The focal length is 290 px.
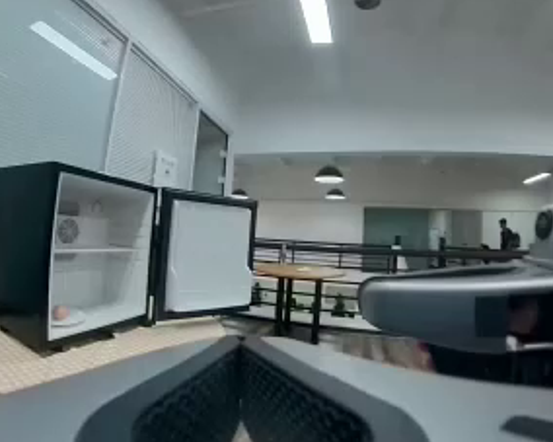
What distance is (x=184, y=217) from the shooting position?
98.7 centimetres

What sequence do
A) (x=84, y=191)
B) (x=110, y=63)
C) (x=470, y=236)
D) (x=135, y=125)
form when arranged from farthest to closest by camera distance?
1. (x=470, y=236)
2. (x=135, y=125)
3. (x=110, y=63)
4. (x=84, y=191)

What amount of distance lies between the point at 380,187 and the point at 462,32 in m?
2.93

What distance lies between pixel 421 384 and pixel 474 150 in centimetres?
390.0

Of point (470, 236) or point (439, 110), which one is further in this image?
point (470, 236)

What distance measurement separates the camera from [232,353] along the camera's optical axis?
3.93 inches

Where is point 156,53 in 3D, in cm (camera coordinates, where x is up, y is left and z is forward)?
(133.0, 92.0, 197.7)

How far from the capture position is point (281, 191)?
5.51m

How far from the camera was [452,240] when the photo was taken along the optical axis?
5061 millimetres

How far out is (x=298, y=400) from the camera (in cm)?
8.1

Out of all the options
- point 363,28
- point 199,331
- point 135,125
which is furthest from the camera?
point 363,28

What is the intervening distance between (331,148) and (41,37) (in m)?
3.05

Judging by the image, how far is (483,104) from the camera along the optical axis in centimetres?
306.3

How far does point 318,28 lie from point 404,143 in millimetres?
1702

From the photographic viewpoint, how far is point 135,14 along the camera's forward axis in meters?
1.67

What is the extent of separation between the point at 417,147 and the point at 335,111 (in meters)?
1.04

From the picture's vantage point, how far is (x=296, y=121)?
3.53 meters

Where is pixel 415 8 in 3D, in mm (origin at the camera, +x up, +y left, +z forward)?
(2147, -1523, 2538)

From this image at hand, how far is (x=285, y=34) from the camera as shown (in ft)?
10.10

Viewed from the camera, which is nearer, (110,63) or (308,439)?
(308,439)

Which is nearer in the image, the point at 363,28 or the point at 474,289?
the point at 474,289

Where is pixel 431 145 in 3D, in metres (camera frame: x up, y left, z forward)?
(0.849, -1.815, 3.232)

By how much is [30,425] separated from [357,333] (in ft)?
11.52
